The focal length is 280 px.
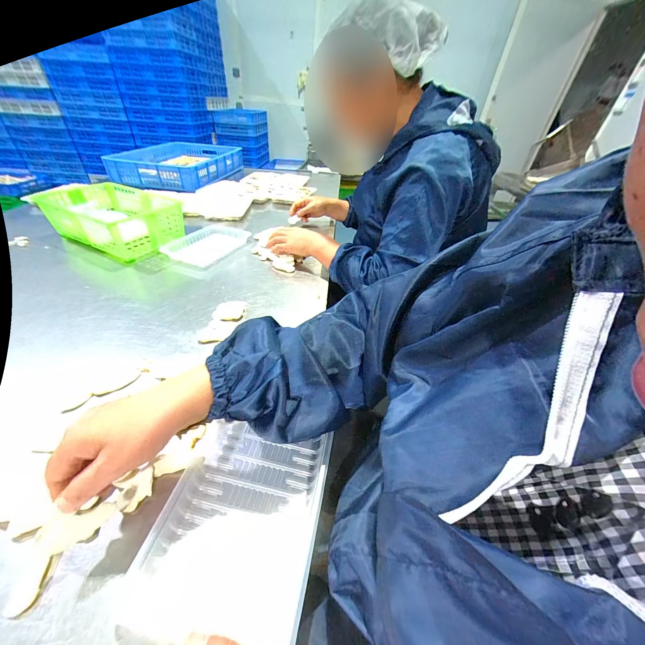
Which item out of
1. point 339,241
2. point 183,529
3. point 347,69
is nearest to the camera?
point 183,529

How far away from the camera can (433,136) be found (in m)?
0.55

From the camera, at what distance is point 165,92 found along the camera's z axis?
1.86 metres

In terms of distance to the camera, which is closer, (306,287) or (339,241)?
(306,287)

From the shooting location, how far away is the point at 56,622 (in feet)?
0.73

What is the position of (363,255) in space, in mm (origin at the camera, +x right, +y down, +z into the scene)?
(91, -146, 604)

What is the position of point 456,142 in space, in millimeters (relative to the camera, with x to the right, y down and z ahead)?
(263, -353, 541)

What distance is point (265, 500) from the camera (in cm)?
29.5

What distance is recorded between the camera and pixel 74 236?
0.73 metres

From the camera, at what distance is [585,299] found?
0.13 meters

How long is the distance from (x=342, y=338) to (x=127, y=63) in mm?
2411

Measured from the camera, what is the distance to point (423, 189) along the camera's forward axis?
532mm

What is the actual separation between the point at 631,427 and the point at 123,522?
0.40m

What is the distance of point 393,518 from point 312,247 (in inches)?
23.10

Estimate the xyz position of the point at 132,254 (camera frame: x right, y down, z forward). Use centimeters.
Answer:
(-46.9, -16.9, 68.1)

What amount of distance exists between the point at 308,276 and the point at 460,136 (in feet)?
1.37

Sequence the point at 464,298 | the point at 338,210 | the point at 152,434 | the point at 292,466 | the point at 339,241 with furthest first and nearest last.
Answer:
the point at 339,241, the point at 338,210, the point at 292,466, the point at 152,434, the point at 464,298

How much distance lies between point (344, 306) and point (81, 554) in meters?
0.35

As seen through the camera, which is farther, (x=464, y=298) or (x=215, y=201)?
(x=215, y=201)

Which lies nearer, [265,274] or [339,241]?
[265,274]

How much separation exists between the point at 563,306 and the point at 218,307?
0.52 m

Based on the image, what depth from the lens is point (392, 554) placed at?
161mm

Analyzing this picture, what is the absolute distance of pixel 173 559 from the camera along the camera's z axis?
25.4cm
